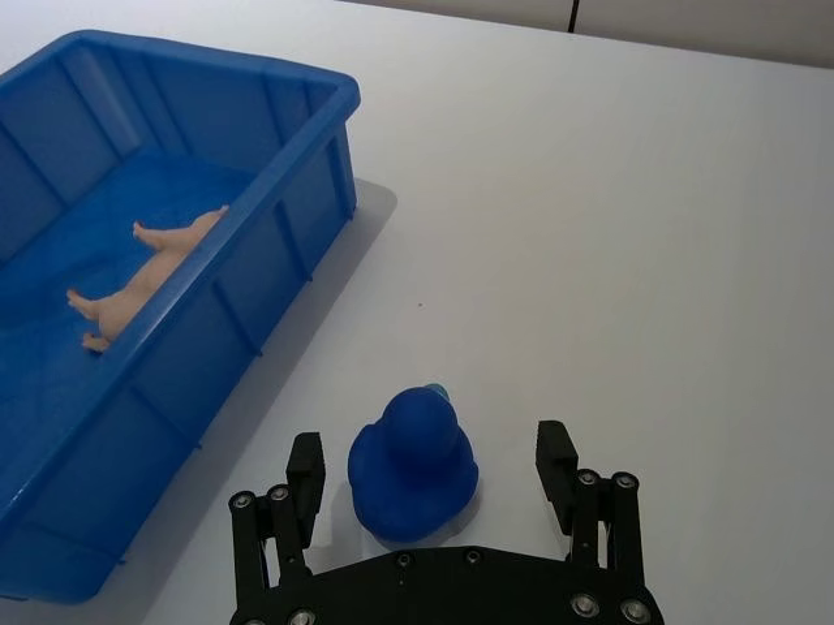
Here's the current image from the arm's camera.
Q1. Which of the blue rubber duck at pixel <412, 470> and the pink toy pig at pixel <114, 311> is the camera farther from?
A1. The pink toy pig

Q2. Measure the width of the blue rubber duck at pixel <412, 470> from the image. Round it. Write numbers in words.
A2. Four centimetres

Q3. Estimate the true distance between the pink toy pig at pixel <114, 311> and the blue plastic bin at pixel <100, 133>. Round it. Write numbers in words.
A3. Fifteen centimetres

